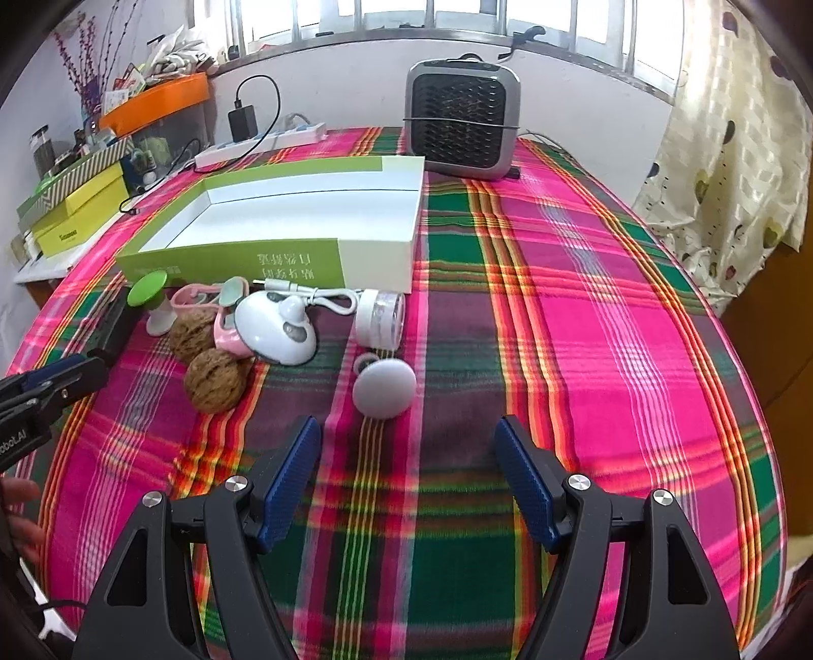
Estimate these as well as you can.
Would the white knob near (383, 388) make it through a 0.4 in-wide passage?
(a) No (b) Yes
(a)
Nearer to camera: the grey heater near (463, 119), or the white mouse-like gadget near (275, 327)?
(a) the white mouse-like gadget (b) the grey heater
(a)
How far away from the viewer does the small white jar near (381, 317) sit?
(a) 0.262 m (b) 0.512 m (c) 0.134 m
(c)
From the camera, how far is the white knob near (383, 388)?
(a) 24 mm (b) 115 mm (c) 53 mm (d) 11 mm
(b)
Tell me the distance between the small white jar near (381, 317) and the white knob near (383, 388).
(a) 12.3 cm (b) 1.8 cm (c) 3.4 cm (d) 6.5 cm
(c)
